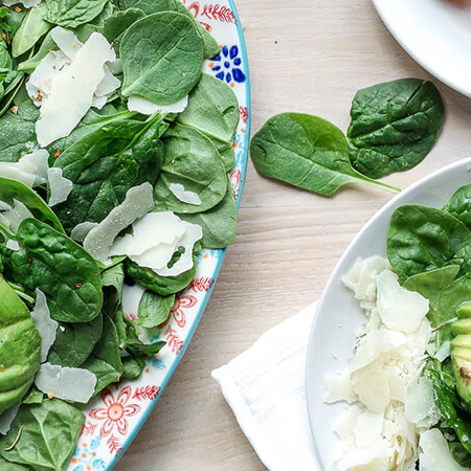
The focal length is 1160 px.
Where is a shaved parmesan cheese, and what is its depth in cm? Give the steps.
Location: (67, 83)
Opposite edges: (40, 144), (94, 32)
Apparent size = sqrt((94 - 40)^2 + (144 - 32)^2) = 124 px
Actual size: about 6.1 cm
Distance from the camera = focal length * actual size / apparent size = 1160 * 6.1 / 124 = 57.1 cm
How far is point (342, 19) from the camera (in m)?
0.62
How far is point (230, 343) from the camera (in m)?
0.61
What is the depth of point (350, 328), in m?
0.59
